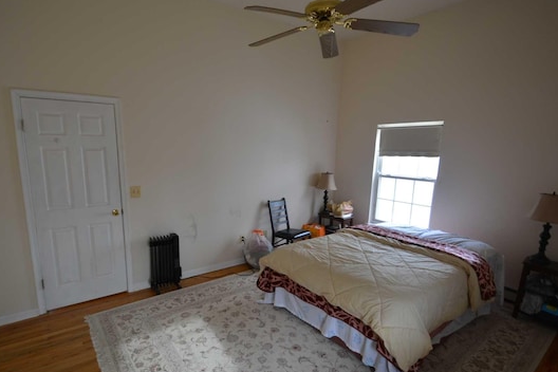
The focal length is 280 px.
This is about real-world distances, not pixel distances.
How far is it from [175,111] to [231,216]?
1.50 meters

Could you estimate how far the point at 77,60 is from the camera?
2475mm

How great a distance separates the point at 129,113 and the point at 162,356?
229cm

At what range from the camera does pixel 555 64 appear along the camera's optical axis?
2841mm

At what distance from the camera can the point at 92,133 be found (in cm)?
261

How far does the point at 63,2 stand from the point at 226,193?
2.47 meters

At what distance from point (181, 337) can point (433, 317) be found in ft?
6.43

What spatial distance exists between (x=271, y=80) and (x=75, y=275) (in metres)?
3.27

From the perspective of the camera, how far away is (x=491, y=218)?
129 inches

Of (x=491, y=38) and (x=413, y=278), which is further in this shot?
(x=491, y=38)

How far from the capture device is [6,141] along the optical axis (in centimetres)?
223

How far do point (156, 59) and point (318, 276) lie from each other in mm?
2712

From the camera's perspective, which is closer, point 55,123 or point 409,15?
point 55,123

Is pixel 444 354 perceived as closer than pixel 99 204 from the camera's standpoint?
Yes

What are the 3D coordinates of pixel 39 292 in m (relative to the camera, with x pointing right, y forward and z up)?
(-2.29, 2.48, -1.02)

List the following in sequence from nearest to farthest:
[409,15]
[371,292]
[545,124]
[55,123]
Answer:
1. [371,292]
2. [55,123]
3. [545,124]
4. [409,15]

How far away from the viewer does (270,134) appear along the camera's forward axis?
394 centimetres

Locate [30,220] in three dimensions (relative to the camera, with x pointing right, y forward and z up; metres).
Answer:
(-2.28, 2.37, -0.31)

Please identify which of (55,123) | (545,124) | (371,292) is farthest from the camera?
(545,124)

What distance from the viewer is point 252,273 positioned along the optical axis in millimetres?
3601

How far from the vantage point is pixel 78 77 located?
2.49 meters

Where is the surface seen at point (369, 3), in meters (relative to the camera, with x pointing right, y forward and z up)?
(0.48, 1.55, 0.97)

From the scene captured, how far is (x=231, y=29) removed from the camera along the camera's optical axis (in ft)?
11.1
